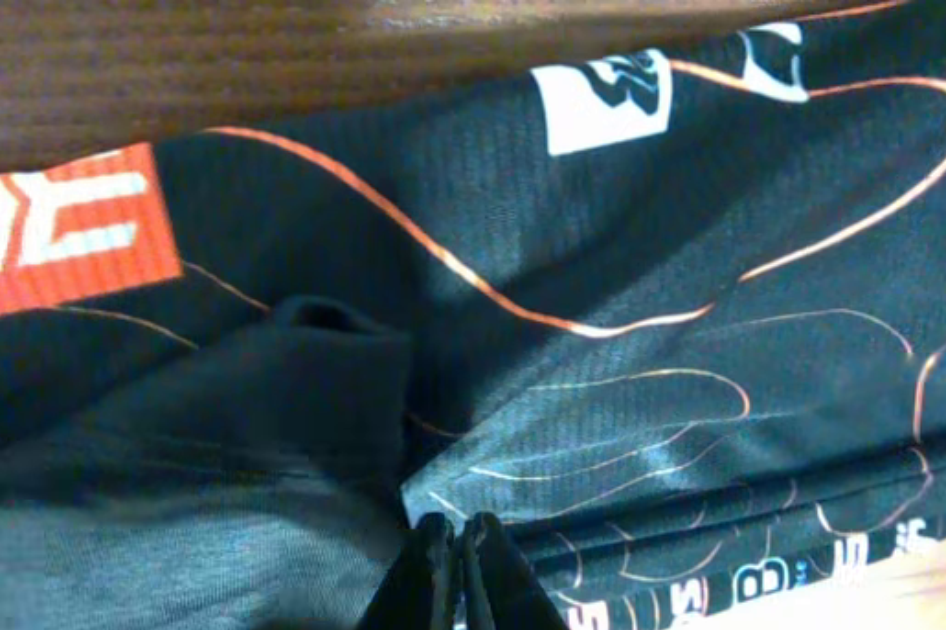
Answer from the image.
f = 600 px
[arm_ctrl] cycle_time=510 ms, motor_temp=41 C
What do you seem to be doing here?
I seem to be handling a dark piece of fabric, perhaps to fold or straighten it.
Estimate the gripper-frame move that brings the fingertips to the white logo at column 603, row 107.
2 centimeters to the right, then 6 centimeters up, then 2 centimeters forward.
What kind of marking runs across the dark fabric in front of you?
Thin, curving orange lines
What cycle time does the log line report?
The log line reports a cycle time of 510 ms.
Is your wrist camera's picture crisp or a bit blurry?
A bit blurry and grainy
